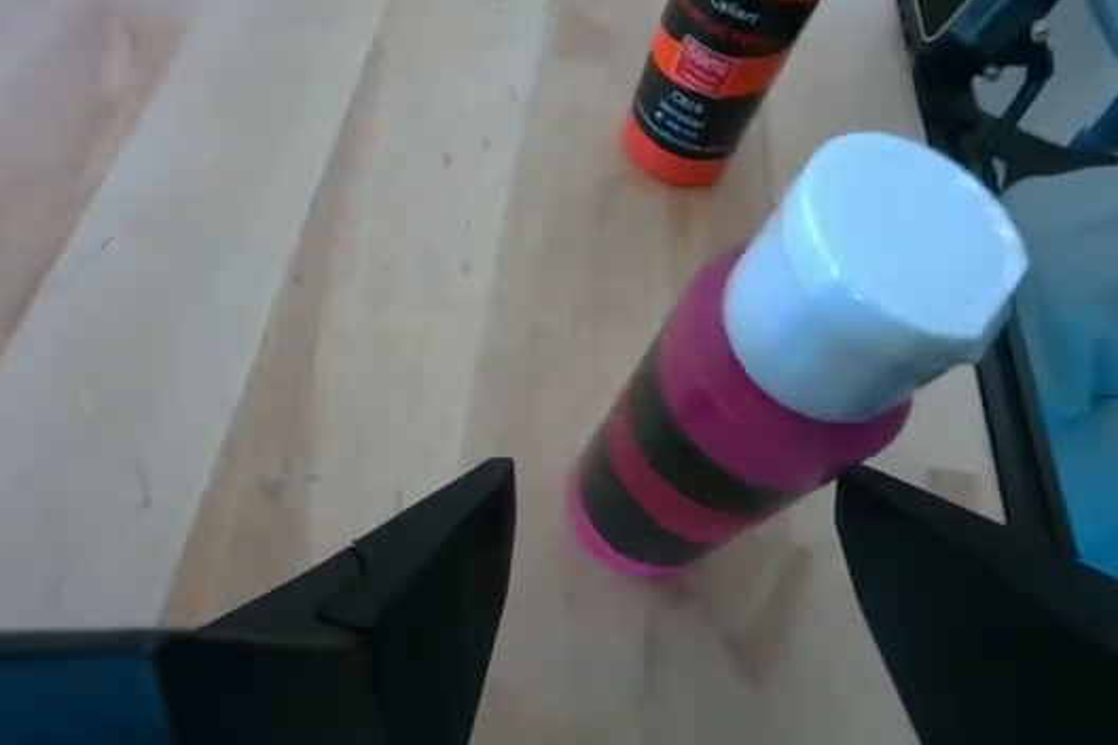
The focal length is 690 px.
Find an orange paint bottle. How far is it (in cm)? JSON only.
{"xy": [714, 79], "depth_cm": 16.7}
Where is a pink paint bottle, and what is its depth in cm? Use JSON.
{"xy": [782, 386], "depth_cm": 7.6}
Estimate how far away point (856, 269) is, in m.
0.065
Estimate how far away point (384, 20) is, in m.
0.204
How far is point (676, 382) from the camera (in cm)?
8.9
